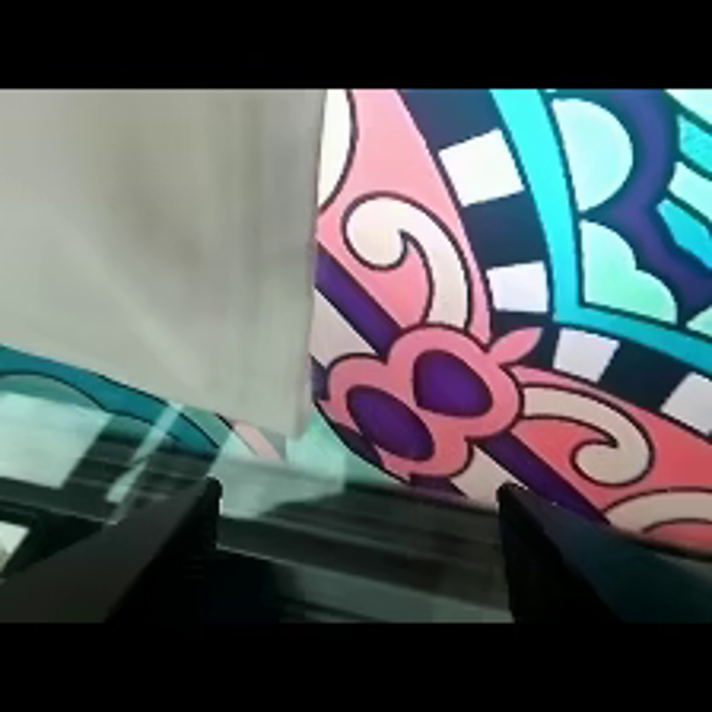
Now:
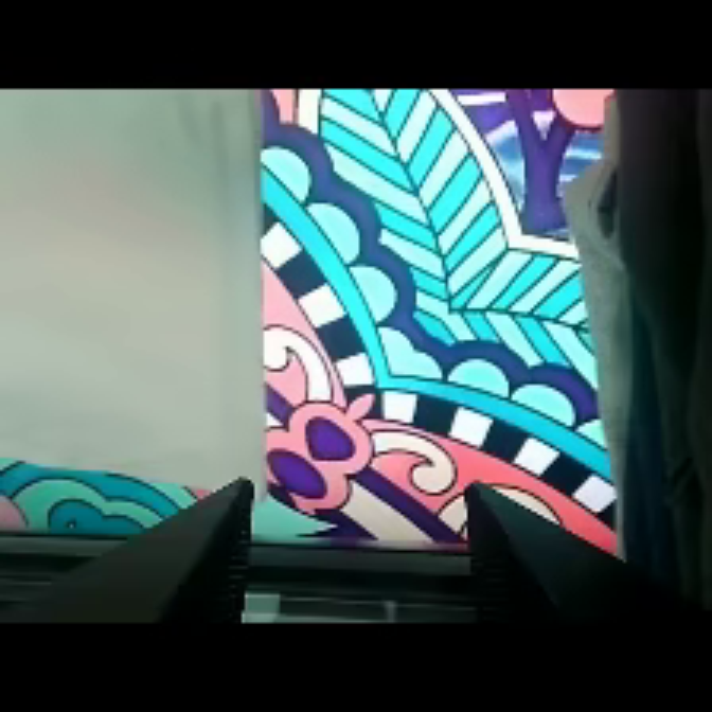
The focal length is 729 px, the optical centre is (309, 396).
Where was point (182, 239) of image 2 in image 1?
out of view
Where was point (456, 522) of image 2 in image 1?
[634, 524]
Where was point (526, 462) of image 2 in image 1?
out of view
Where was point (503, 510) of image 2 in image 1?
on the gripper
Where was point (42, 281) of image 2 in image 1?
out of view
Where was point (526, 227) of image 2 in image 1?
out of view
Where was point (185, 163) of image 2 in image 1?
out of view
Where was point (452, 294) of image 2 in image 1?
out of view
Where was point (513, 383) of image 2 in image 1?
out of view
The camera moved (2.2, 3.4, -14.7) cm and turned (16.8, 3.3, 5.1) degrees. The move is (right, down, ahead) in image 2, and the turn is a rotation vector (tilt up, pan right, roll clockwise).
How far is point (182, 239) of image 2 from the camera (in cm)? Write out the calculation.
Same point in image 1: out of view, so can't triangulate
Depth by eye ≈ 31.6 cm
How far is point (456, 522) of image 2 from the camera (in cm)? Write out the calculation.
Same point in image 1: (634, 524)
Lens distortion: small
With the camera's turn undone = (634, 524) rotated by (-16.8, -3.3, -5.1) degrees = (633, 725)
Shift in y = 725 − 522 = 203 px
Pixels from centre = 725 − 396 = 329 px
Depth = (focal length × move down − pixels from centre × move ahead) / shift = (729 × 3.4 − 329 × (-14.7)) / 203 = (2478.6 − (-4836.3)) / 203 = 7314.9 / 203 = 36.0 cm
